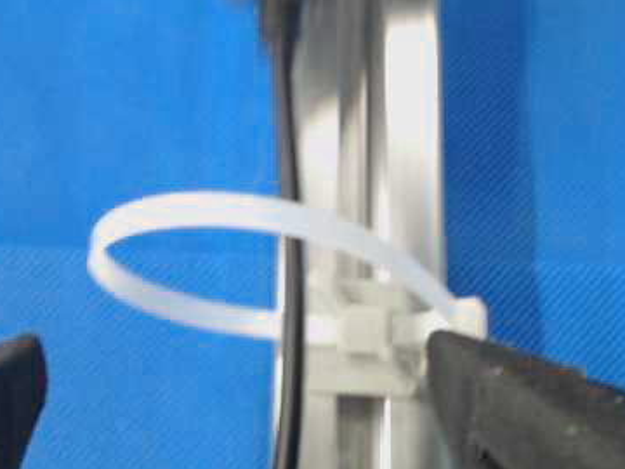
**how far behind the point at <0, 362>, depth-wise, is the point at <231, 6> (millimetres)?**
It's 121 millimetres deeper.

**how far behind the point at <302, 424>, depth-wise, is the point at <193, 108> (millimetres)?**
It's 57 millimetres deeper.

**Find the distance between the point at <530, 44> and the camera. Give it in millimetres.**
It's roughly 252 millimetres from the lens.

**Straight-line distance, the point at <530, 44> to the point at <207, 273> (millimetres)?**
Straight line: 87 millimetres.

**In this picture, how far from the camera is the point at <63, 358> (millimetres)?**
About 221 millimetres.

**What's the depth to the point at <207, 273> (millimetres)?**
About 229 millimetres from the camera.

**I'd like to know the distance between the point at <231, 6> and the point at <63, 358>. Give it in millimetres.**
It's about 89 millimetres.

